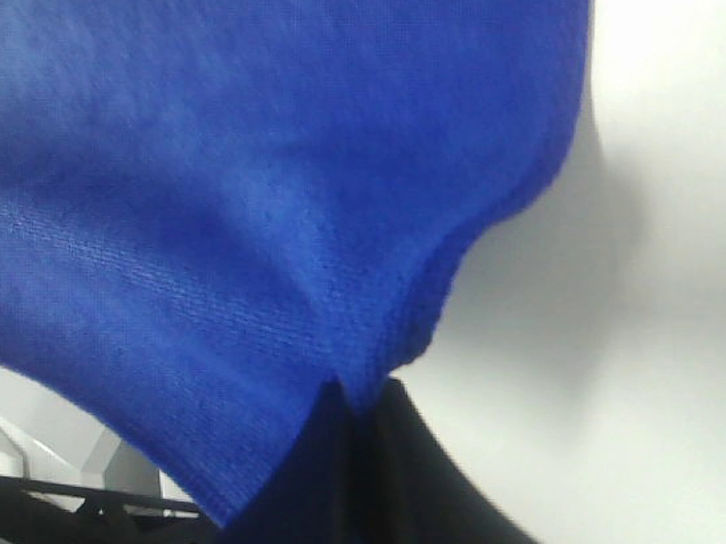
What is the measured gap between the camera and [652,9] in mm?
106

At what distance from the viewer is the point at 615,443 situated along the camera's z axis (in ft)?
0.46

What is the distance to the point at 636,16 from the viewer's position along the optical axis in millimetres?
107

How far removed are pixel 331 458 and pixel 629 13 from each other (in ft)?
0.28

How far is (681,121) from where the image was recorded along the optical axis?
0.360 ft

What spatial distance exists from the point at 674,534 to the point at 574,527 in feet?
0.07

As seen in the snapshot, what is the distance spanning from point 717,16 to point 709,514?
93 mm

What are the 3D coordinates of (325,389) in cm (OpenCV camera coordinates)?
(-0.6, 2.0, 11.4)

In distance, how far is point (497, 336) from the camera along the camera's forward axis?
14.4cm

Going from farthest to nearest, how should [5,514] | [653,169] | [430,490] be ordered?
[5,514]
[653,169]
[430,490]

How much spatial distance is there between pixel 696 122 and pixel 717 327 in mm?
37

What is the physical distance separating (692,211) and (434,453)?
0.06 metres

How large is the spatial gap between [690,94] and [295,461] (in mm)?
84

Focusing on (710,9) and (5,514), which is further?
(5,514)

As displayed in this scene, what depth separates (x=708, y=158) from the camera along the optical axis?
0.11 metres

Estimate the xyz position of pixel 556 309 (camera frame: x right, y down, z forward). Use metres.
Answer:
(0.039, 0.008, 0.135)

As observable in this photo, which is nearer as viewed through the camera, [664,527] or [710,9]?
[710,9]

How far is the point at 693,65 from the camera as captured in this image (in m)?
0.11

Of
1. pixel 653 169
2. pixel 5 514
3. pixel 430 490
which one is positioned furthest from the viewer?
pixel 5 514

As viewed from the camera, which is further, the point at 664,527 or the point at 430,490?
the point at 664,527

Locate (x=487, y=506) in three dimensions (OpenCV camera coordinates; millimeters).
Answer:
(15, 28, 79)

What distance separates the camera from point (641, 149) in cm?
11.5

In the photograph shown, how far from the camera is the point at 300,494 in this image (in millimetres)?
81
